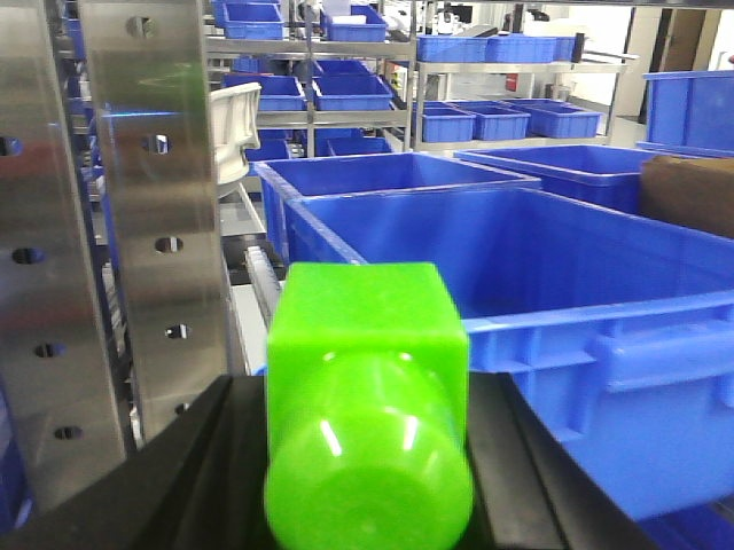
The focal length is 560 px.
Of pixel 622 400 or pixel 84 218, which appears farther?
pixel 622 400

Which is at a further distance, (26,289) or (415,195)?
(415,195)

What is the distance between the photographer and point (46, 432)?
278 millimetres

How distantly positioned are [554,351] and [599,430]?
66mm

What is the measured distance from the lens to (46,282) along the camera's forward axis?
25.3 centimetres

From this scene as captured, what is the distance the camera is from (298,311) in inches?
3.85

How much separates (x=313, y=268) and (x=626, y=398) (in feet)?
0.937

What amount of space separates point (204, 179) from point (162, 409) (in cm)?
12.5

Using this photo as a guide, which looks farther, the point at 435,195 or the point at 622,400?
the point at 435,195

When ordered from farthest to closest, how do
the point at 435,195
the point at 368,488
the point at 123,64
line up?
1. the point at 435,195
2. the point at 123,64
3. the point at 368,488

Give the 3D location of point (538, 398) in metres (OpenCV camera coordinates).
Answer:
(0.105, 0.084, 0.321)

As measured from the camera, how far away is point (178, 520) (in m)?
0.075

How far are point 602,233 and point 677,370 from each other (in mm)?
297

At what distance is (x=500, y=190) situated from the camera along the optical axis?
0.724 m

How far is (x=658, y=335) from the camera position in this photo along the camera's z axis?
323 millimetres

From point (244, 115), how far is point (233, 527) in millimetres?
2218

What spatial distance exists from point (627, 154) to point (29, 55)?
111.2 cm

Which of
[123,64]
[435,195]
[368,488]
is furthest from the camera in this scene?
[435,195]

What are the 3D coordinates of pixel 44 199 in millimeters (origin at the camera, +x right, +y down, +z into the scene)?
(-130, -21, 242)

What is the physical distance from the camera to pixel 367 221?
2.240 ft

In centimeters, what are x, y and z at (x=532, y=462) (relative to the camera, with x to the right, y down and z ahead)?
(2.8, 3.3, 8.8)

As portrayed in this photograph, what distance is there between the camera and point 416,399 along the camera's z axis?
0.275 ft

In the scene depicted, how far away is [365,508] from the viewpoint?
0.079m
